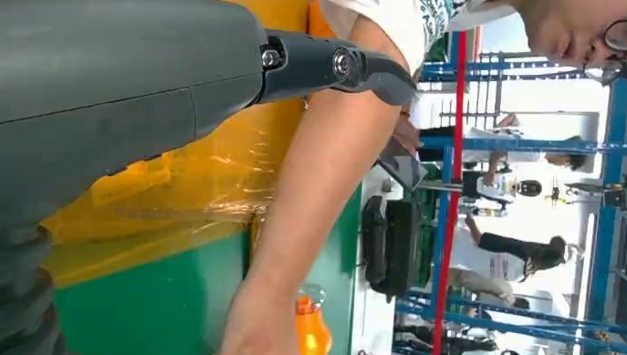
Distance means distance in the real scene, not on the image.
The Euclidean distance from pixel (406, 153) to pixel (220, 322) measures 65.8 cm.
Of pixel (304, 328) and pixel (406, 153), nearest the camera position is pixel (304, 328).
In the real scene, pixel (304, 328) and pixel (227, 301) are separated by 13.5 cm, point to point.
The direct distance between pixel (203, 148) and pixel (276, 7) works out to 20.7 cm.
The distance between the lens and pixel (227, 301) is 43.6 cm.
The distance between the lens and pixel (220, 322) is 42.8 cm.
